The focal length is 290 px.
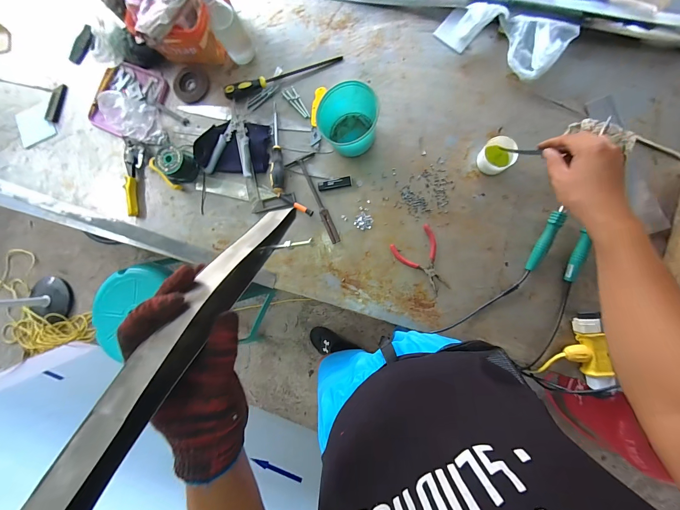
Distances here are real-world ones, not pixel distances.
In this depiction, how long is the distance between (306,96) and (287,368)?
123.0cm

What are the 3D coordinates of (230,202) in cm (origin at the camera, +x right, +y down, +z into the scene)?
(-27.6, -13.3, 73.4)

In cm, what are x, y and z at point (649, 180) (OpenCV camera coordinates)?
(64.2, -15.4, 60.6)

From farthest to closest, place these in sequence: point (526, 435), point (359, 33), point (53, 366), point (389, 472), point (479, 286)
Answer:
point (53, 366) > point (359, 33) > point (479, 286) > point (389, 472) > point (526, 435)

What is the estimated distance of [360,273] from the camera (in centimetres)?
68.1

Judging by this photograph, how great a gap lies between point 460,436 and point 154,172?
2.804 ft

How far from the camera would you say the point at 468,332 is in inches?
25.37

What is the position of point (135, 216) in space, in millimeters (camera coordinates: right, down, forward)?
(-538, -102, 768)

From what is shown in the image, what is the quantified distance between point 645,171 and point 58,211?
144.8cm

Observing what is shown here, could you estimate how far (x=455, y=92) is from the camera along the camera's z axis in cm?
66.5

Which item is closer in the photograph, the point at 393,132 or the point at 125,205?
the point at 393,132

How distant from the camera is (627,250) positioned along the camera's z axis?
1.133ft

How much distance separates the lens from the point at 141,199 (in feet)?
2.519

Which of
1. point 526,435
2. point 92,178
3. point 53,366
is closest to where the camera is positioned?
point 526,435

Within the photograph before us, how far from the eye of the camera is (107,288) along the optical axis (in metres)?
0.812

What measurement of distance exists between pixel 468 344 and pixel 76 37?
1.296 metres

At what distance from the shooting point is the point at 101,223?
0.792 metres

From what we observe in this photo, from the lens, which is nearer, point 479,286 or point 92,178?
point 479,286

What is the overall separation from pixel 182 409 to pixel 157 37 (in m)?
0.753

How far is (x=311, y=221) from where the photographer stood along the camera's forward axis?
0.709 m

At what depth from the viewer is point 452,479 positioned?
24.0cm

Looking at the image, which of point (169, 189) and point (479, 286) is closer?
point (479, 286)

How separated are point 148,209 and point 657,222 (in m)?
1.174
